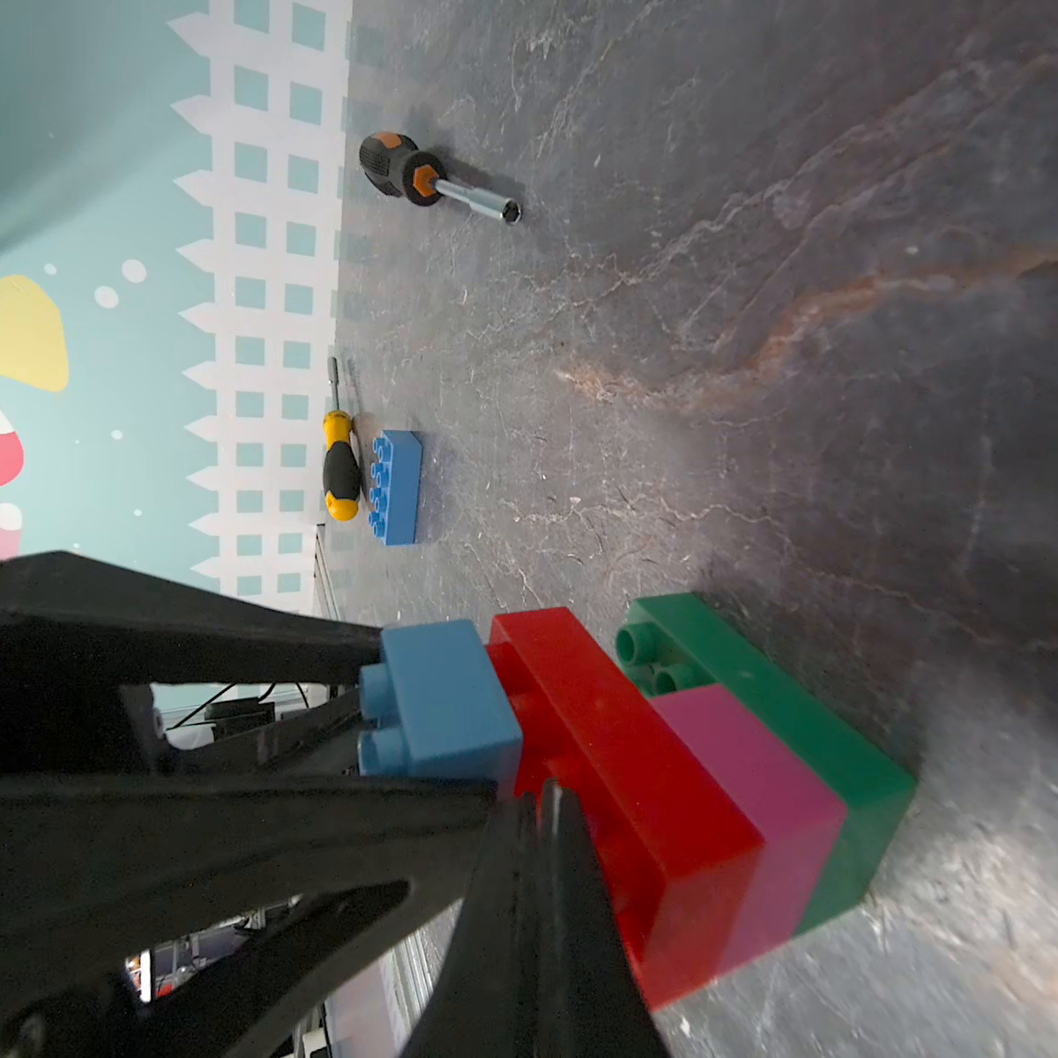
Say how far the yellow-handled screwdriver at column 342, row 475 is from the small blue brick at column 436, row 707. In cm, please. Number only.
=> 46
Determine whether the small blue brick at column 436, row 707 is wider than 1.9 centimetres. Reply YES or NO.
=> YES.
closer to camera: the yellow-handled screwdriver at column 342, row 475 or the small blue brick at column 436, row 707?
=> small blue brick
